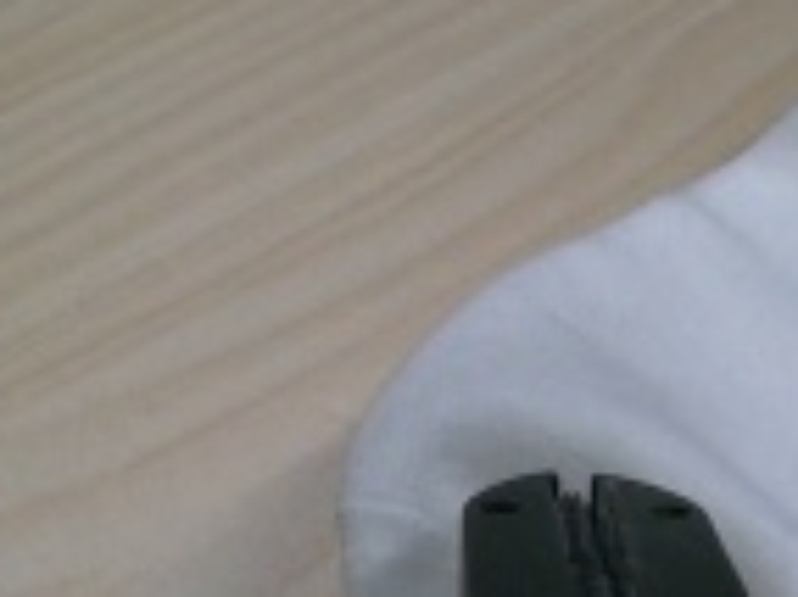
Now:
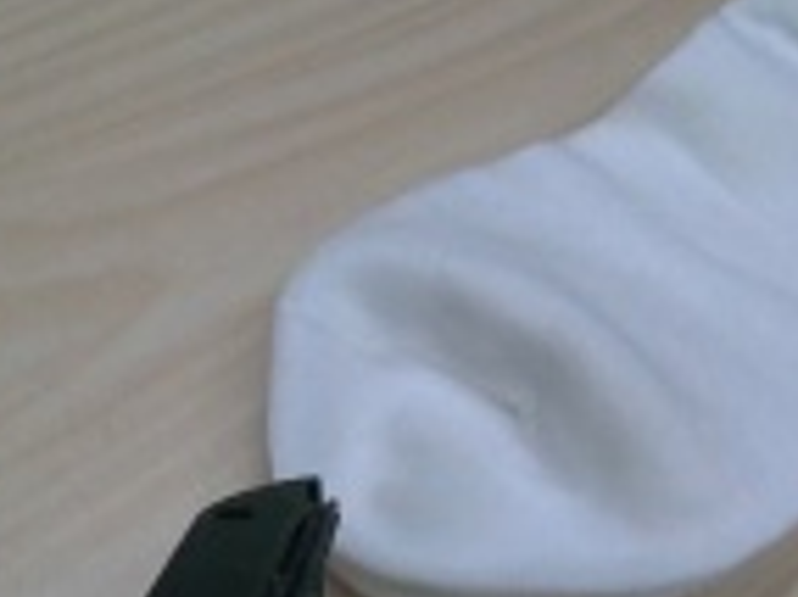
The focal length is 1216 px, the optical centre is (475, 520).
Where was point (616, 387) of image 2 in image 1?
out of view
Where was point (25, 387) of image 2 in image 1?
out of view
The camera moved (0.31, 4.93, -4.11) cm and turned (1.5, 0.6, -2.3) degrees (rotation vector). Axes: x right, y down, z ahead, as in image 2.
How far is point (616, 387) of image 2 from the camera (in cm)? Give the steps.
Same point in image 1: out of view, so can't triangulate
Depth ≈ 18.3 cm
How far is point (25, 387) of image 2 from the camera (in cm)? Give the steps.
Same point in image 1: out of view, so can't triangulate
Depth ≈ 18.3 cm
